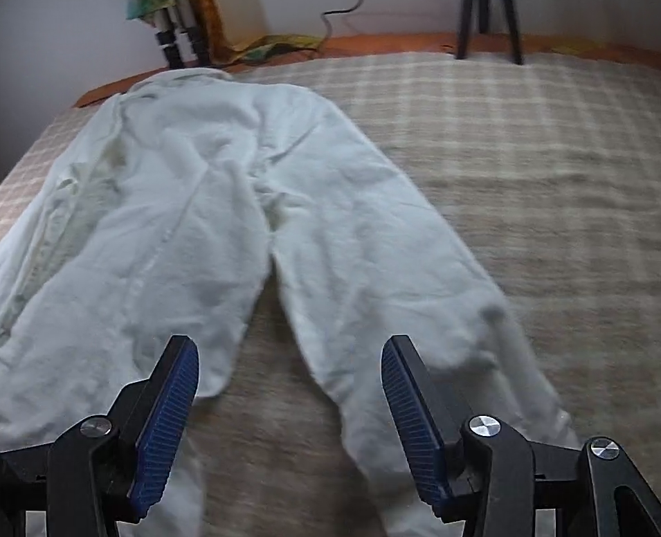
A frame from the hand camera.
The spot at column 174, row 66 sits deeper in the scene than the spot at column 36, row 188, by 84 mm.
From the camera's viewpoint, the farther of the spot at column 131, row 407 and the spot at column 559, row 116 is the spot at column 559, row 116.
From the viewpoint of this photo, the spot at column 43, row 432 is 219 mm away.
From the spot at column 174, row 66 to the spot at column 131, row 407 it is 576 mm.
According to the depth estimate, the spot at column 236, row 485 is 201 mm from the camera.
